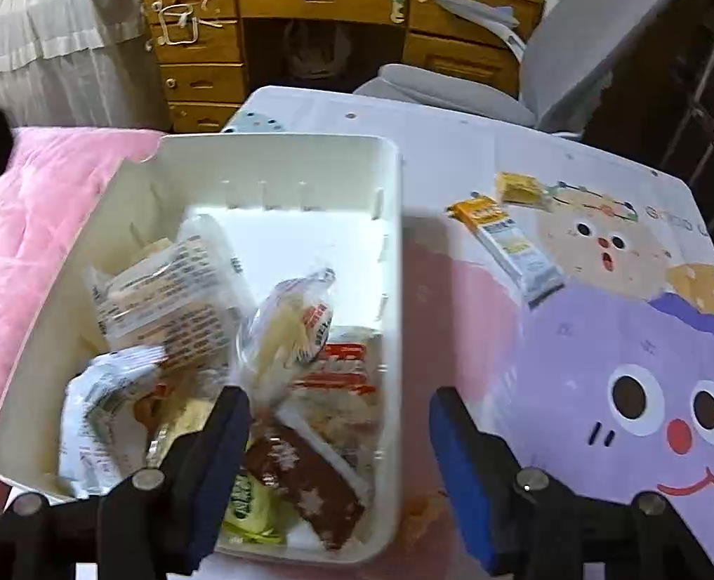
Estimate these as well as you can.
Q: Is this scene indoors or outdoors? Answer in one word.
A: Indoors
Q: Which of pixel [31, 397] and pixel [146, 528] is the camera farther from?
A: pixel [31, 397]
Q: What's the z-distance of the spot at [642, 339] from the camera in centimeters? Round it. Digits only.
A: 34
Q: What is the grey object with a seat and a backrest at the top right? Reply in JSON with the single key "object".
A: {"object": "chair"}
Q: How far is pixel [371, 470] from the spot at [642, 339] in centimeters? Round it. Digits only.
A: 28
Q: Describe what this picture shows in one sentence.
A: A gripper with two dark jaws is held over a white plastic bin of packaged snacks, beside two more small packages on a surface covered with colourful cartoon faces.
